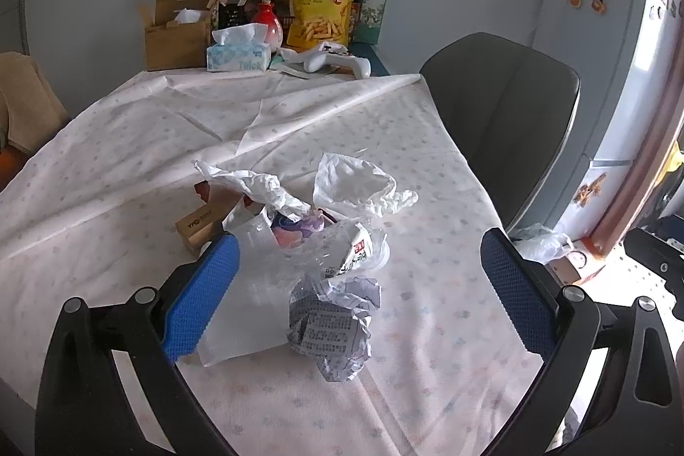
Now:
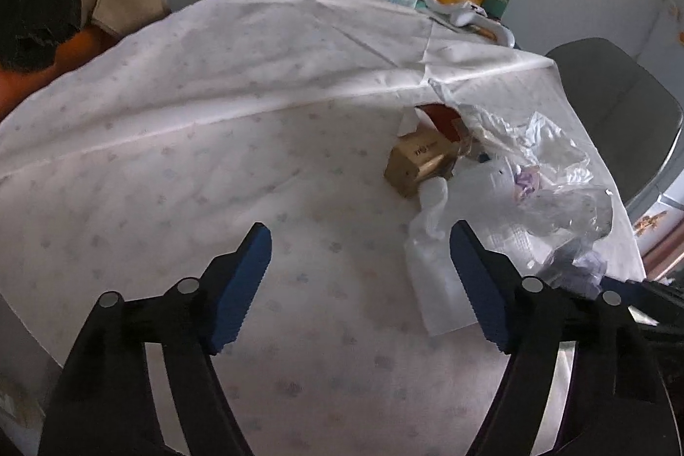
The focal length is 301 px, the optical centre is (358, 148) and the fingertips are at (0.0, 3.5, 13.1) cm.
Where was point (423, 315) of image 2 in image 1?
[198, 351]
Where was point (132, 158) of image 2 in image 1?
[35, 258]
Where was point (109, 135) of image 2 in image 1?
[20, 244]
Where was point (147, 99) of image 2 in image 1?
[43, 212]
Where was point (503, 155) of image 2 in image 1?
[264, 211]
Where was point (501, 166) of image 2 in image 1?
[258, 223]
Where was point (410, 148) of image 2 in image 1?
[186, 223]
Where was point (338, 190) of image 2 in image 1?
[149, 262]
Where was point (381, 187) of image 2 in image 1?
[180, 254]
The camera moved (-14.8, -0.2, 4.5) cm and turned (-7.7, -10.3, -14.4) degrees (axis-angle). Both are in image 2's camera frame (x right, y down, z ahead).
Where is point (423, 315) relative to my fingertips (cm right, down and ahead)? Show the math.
In image 1: (198, 351)
Lens distortion: too large to triangulate
Estimated depth ~ 14.8 cm
Right of the camera ~ 3.7 cm
Down from the camera ~ 9.4 cm
Offset = (right, down, depth) - fingertips = (3.7, 9.4, 14.8) - (0.0, 3.5, 13.1) = (3.7, 5.9, 1.7) cm
Between the fingers? no
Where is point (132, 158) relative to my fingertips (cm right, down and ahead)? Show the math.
In image 1: (35, 258)
Lens distortion: too large to triangulate
Estimated depth ~ 17.2 cm
Right of the camera ~ -16.3 cm
Down from the camera ~ 0.7 cm
Offset = (right, down, depth) - fingertips = (-16.3, 0.7, 17.2) - (0.0, 3.5, 13.1) = (-16.3, -2.8, 4.1) cm
Between the fingers? no
